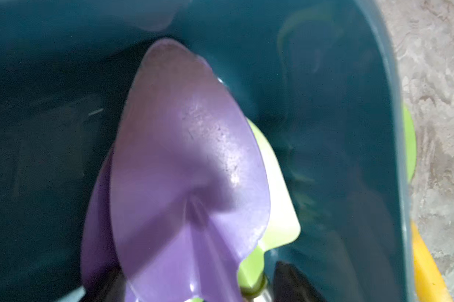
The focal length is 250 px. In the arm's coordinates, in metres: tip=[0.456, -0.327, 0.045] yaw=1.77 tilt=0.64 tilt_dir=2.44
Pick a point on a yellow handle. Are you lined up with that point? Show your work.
Yellow handle: pixel (432, 291)
Where the gripper would land, going straight down: (196, 269)
Error right in the picture ≈ 0.244 m
Error up in the picture ≈ -0.095 m
Picture right, in the arm's axes = (cos(yaw), sin(yaw)) = (cos(1.77), sin(1.77)) = (-0.198, 0.980)
Picture up, in the arm's axes = (-sin(yaw), cos(yaw)) = (-0.980, -0.198)
Move = error right × picture right + error up × picture up = 0.244 × (-0.198, 0.980) + (-0.095) × (-0.980, -0.198) = (0.045, 0.258) m
Goal = tip + move = (0.456, -0.327) + (0.045, 0.258) = (0.501, -0.069) m
Distance to move = √(0.045² + 0.258²) = 0.262 m
Lined up (within 0.02 m)? 0.262 ≥ 0.02, so no
